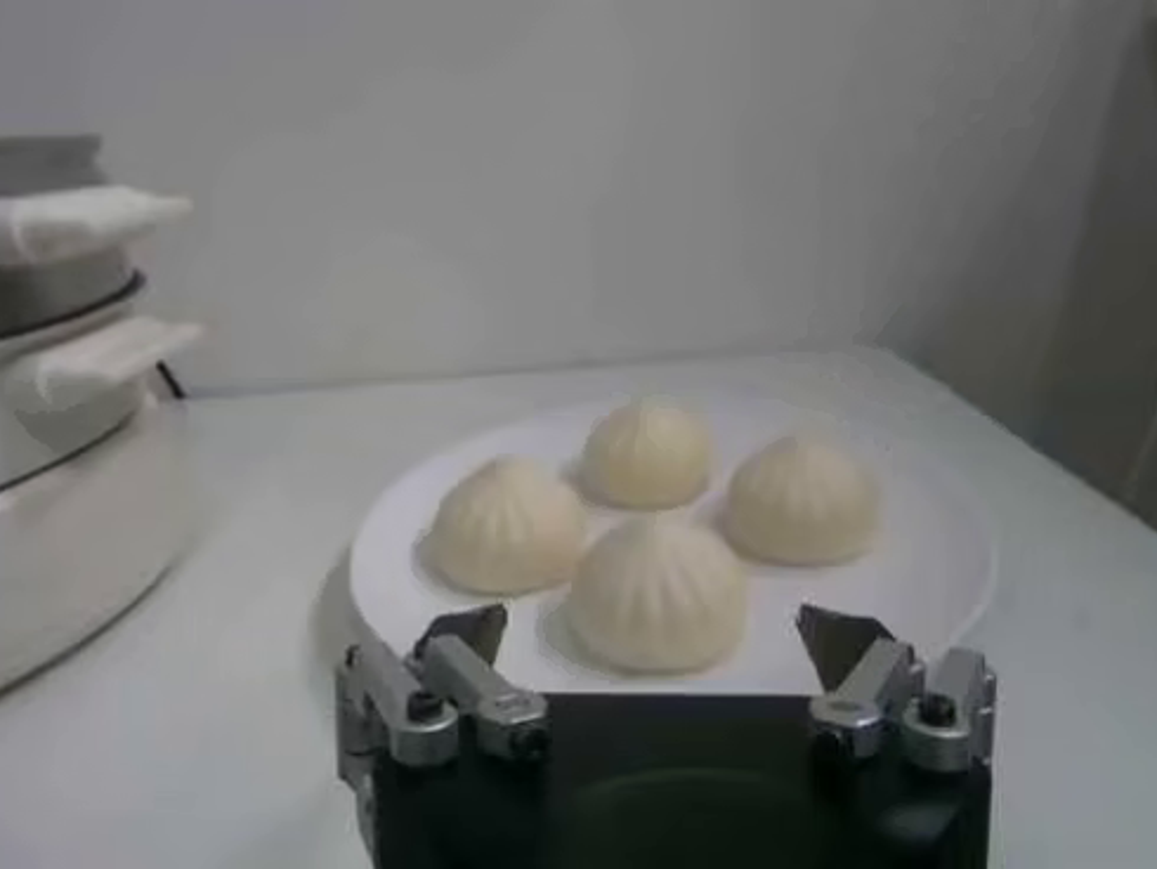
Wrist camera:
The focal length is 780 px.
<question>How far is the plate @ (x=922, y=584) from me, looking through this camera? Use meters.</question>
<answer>0.390 m from the camera.</answer>
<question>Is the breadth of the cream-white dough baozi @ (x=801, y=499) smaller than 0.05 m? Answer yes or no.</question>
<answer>no</answer>
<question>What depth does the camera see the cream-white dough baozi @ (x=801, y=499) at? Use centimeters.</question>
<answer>Its depth is about 38.9 cm.</answer>
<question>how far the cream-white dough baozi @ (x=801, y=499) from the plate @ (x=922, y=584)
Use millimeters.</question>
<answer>About 75 mm.</answer>
